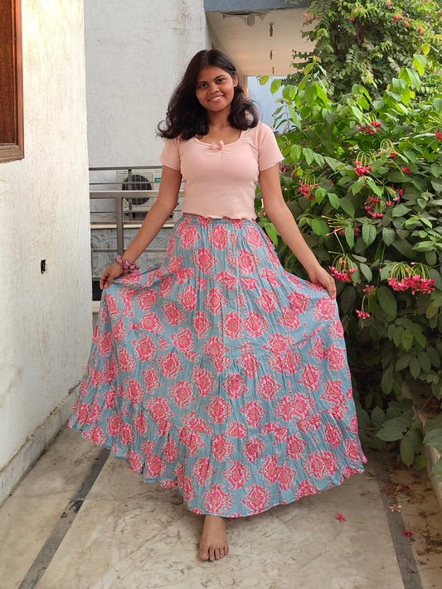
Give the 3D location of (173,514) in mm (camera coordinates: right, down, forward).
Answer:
(-163, 758, 2285)

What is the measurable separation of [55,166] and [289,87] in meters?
1.09

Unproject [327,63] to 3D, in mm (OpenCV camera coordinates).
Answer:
(1207, -2611, 7480)

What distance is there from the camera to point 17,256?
252 centimetres

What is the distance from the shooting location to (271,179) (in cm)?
231

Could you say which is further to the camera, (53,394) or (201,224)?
(53,394)

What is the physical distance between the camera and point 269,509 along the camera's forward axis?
2.33 meters

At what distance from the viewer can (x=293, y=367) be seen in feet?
7.37

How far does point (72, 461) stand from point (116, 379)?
1.87ft

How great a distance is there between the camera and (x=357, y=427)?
2.55 meters

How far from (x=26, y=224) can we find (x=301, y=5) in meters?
6.65

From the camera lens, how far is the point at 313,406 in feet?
7.45

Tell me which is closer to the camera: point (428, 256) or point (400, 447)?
point (428, 256)

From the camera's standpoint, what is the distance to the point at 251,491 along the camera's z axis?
2119 millimetres

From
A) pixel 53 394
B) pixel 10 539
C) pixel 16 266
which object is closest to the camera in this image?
pixel 10 539

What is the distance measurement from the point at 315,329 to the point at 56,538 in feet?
3.59

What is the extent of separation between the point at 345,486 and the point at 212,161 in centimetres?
130

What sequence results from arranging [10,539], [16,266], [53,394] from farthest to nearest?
1. [53,394]
2. [16,266]
3. [10,539]

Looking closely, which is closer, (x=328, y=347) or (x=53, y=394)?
(x=328, y=347)

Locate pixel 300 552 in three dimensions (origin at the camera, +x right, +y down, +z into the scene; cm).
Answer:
(24, 79, 204)

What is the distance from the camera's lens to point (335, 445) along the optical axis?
7.56ft

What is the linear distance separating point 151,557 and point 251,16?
817 centimetres

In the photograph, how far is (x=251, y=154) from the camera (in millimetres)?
2244
